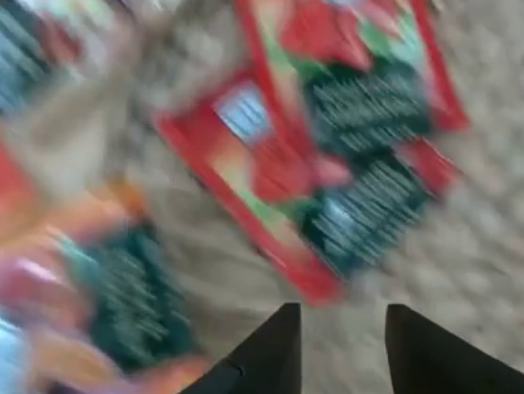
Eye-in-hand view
Tell me: which way should the gripper move sideways to line up with the green label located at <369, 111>, left or right? Right
Would the gripper's fingertips pass the red tea sachet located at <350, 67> on a forward move of 2.8cm? Return a boolean. False
So if the red tea sachet located at <350, 67> were to go to where the green label located at <369, 111> is, what's that move in the camera's left/right, up/down and forward/back? Right by 0.6cm, down by 1.4cm, forward by 0.0cm
